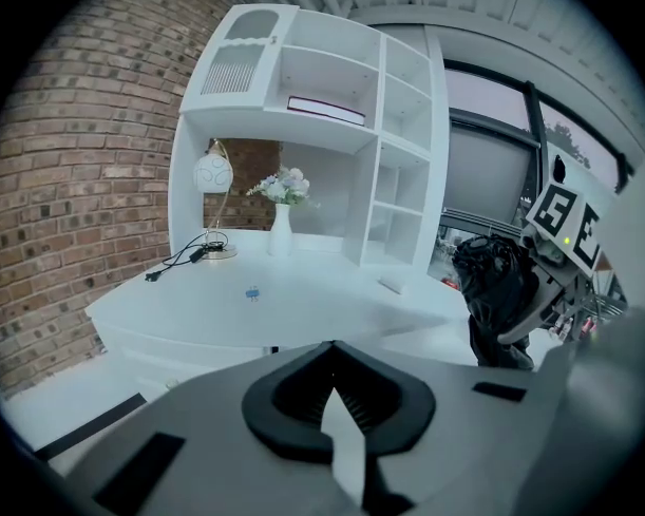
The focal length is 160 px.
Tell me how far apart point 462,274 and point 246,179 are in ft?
3.678

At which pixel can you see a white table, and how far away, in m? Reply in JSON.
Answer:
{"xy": [337, 305], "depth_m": 0.319}

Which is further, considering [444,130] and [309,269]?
[444,130]

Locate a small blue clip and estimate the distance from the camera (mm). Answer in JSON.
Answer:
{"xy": [250, 294], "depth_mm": 311}

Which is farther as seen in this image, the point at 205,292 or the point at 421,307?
the point at 421,307

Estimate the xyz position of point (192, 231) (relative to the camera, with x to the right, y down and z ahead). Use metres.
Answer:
(-0.545, -0.112, 0.566)

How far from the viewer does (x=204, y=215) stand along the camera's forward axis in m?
0.729

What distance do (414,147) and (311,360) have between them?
762 mm

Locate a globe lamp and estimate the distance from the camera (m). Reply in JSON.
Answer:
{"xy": [212, 174], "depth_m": 0.391}

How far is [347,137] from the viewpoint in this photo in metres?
0.531

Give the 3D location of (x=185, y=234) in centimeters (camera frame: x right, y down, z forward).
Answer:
(-53.2, -9.1, 51.1)

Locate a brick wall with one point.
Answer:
[84, 178]

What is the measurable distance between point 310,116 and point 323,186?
2.044ft

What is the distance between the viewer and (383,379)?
0.193 ft

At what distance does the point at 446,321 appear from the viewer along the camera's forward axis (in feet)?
0.928

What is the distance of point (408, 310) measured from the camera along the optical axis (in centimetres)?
31.8

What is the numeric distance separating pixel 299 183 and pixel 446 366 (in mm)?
611

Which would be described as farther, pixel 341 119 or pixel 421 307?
pixel 341 119

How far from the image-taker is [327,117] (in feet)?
1.405

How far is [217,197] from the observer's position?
775 millimetres

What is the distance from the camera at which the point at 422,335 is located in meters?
0.299
